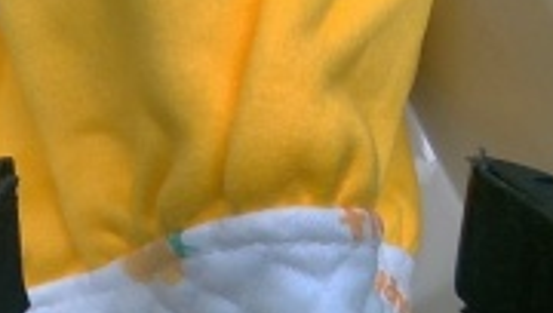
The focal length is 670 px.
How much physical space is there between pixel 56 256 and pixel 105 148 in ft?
0.095

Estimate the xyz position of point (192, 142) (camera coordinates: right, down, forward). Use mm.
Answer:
(-15, -2, 116)

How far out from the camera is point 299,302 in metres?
0.115

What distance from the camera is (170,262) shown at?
128mm

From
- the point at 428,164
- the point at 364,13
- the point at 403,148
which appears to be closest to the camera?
the point at 364,13

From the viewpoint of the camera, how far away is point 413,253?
0.573 ft

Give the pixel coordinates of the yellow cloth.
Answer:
(213, 26)

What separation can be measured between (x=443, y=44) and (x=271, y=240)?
0.101 meters

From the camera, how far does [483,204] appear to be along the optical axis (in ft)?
0.327

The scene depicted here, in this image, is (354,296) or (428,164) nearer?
(354,296)

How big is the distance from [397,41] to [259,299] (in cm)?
5.9

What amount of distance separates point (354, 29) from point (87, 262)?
78mm

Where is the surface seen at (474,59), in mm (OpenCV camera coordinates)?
(50, -25, 183)

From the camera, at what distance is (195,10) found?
11.5 cm

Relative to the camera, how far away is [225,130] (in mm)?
115

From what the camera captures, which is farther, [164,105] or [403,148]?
[403,148]

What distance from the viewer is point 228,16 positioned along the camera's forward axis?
0.115m

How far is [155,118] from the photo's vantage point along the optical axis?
0.122 meters
